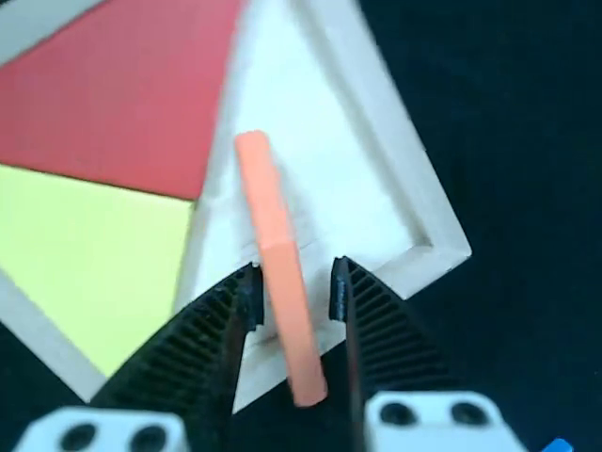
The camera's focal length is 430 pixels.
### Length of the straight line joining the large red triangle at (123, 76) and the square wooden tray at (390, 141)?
about 75 mm

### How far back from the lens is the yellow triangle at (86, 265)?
about 119 mm

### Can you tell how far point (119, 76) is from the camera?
about 108 mm

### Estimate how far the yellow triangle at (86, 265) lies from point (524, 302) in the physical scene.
about 149 mm

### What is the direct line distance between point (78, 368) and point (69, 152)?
about 63 mm

